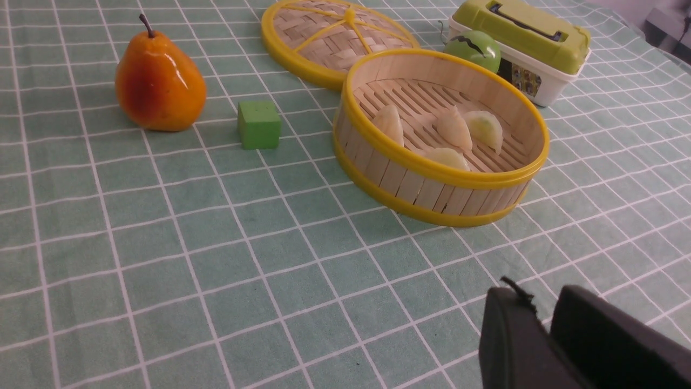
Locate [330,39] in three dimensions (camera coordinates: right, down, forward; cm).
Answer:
(-2.4, -20.7, 62.8)

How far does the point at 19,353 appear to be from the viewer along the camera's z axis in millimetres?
306

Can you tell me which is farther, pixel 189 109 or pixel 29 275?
pixel 189 109

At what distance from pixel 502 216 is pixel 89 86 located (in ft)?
1.462

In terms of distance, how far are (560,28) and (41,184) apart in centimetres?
65.3

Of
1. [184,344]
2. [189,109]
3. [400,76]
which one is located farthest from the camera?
[400,76]

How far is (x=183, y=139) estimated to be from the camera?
0.477 m

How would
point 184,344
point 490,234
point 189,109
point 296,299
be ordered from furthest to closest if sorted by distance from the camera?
point 490,234
point 189,109
point 296,299
point 184,344

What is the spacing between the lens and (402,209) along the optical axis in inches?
18.66

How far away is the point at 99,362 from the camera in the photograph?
1.029 ft

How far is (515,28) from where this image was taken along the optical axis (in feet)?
2.112

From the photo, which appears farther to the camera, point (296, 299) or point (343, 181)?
point (343, 181)

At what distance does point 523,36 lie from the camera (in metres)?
0.644

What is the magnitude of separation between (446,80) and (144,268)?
16.17 inches

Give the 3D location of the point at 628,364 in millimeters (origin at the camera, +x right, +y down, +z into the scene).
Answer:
(50, 29, 87)

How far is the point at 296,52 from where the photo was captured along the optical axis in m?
0.606

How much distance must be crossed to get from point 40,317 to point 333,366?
20.0cm

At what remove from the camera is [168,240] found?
0.391 m

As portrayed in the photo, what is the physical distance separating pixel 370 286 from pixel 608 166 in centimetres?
42.4

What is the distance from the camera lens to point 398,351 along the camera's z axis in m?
0.373

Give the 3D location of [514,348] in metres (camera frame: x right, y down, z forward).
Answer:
(0.030, 0.027, 0.090)

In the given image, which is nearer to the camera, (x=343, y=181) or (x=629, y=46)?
(x=343, y=181)

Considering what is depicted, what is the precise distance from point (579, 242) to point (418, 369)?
26.3 cm
